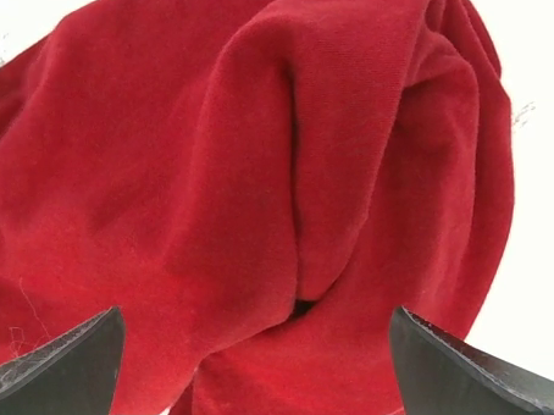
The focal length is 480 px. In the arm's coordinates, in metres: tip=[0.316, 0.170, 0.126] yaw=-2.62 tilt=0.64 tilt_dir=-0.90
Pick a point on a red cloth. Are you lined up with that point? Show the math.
Red cloth: at (255, 156)
Where the gripper would land if lowered straight down: (262, 294)
Error right in the image ~ -0.002 m
Error up in the image ~ 0.050 m
Image right, in the arm's axes = (cos(yaw), sin(yaw)) = (cos(-2.62), sin(-2.62)) = (-0.867, -0.498)
Image up, in the arm's axes = (-sin(yaw), cos(yaw)) = (0.498, -0.867)
Move = error right * image right + error up * image up = -0.002 * (-0.867, -0.498) + 0.050 * (0.498, -0.867) = (0.027, -0.042) m
Goal = tip + move = (0.316, 0.170) + (0.027, -0.042) = (0.343, 0.128) m
Length of the move = sqrt(0.027**2 + (-0.042)**2) = 0.050 m
Lined up (within 0.02 m)? 0.050 >= 0.02, so no
